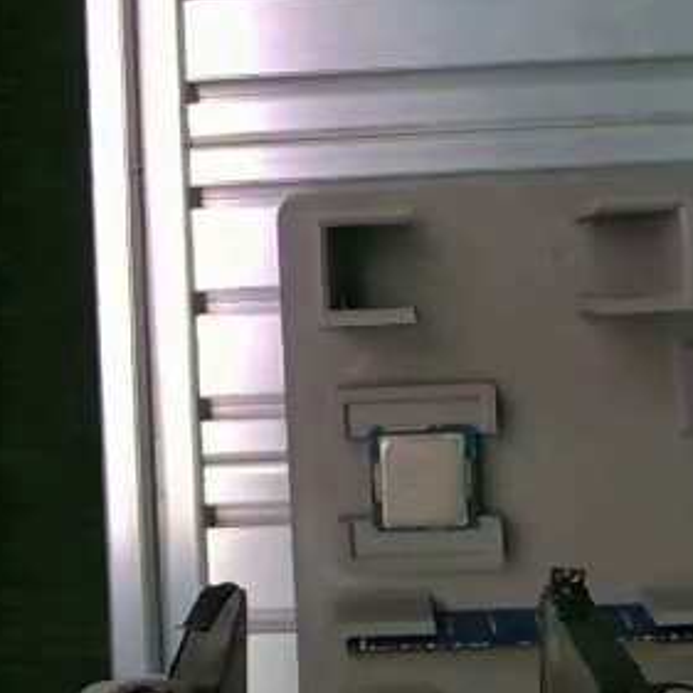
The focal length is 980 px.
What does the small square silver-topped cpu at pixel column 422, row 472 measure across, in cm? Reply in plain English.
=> In reality, the small square silver-topped cpu at pixel column 422, row 472 is 3.5 centimeters wide.
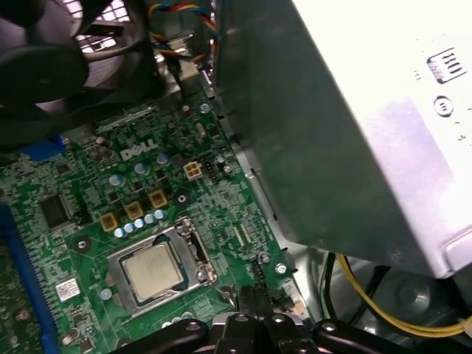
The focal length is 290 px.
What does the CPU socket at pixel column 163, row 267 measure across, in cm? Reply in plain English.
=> In reality, the CPU socket at pixel column 163, row 267 is 6.4 centimeters wide.
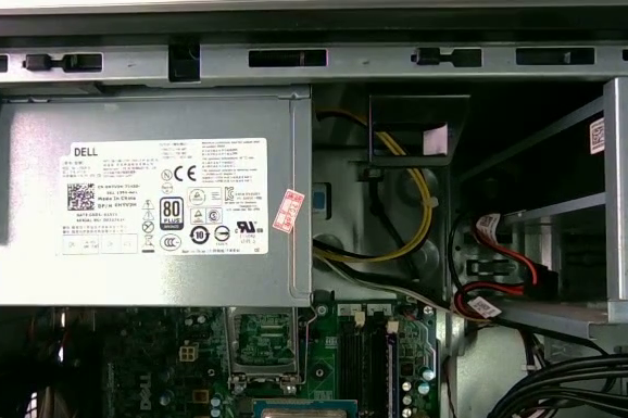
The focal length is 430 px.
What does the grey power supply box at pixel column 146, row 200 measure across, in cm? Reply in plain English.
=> In reality, the grey power supply box at pixel column 146, row 200 is 7.8 centimeters wide.
